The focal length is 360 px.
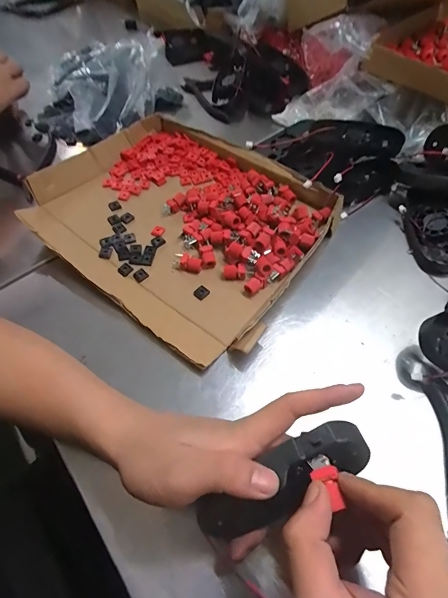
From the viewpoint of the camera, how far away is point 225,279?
1.276 ft

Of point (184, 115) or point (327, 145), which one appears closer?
point (327, 145)

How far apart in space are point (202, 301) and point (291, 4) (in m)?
0.580

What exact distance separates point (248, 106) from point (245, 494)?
22.75 inches

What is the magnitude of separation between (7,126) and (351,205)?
61.2 centimetres

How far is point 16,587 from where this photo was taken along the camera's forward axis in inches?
18.39

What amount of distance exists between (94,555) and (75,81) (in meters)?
0.736

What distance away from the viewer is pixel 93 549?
513mm

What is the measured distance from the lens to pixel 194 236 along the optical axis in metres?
0.413

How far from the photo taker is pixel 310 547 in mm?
176

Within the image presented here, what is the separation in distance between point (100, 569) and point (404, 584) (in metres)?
0.511

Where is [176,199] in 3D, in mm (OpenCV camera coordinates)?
(-60, -125, 446)

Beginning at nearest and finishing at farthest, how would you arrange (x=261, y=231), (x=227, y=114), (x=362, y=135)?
(x=261, y=231)
(x=362, y=135)
(x=227, y=114)

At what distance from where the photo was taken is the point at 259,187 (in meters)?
0.448

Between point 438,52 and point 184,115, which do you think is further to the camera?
point 184,115

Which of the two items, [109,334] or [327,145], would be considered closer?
[109,334]

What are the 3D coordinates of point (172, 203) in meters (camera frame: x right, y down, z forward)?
(-0.064, -0.119, 0.445)

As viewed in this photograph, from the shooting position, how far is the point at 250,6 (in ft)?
2.072

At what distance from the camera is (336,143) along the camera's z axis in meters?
0.465

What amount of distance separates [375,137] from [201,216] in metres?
0.246

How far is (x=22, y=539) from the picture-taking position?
487 millimetres

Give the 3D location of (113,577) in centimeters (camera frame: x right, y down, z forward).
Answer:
(-15.8, 39.7, 50.6)

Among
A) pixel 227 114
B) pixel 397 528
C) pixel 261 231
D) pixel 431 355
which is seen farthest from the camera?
pixel 227 114
